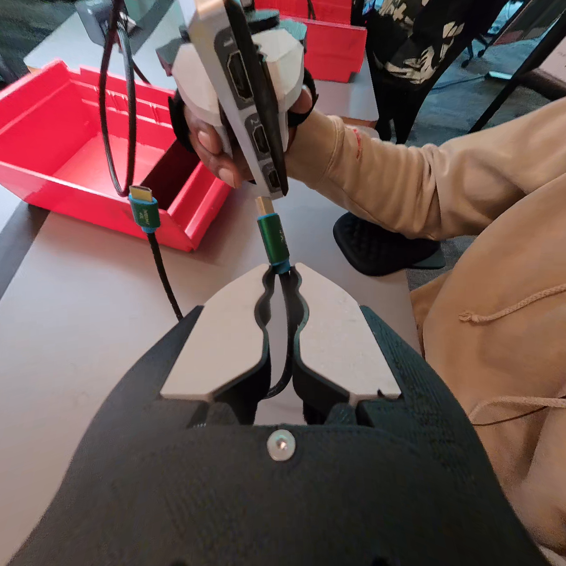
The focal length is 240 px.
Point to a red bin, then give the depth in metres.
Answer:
(76, 159), 0.408 metres

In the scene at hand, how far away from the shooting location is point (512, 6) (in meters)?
2.878

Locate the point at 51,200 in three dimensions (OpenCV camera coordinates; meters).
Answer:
(-0.314, -0.111, 0.322)

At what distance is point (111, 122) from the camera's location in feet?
1.367

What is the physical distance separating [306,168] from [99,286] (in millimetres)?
316

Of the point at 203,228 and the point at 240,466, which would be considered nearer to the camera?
the point at 240,466

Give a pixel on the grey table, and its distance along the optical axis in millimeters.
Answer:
(76, 337), 294 millimeters

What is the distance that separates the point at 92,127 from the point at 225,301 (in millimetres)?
541

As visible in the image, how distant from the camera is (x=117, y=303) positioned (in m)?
0.317

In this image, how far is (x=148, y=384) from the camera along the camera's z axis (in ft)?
0.214

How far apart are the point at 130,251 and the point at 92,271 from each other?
0.054m

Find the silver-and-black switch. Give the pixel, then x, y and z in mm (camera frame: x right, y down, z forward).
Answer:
(245, 92), at (-13, -68, 84)

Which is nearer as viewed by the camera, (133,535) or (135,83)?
(133,535)

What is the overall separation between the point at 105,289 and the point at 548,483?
1.678 feet

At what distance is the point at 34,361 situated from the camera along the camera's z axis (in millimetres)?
278

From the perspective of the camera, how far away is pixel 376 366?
2.81 inches

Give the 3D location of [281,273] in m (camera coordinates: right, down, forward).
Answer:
(-0.001, -0.005, 0.128)

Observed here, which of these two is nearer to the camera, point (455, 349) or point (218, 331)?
point (218, 331)

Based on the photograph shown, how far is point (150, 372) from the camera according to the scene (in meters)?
0.069

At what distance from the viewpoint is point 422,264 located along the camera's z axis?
452 mm
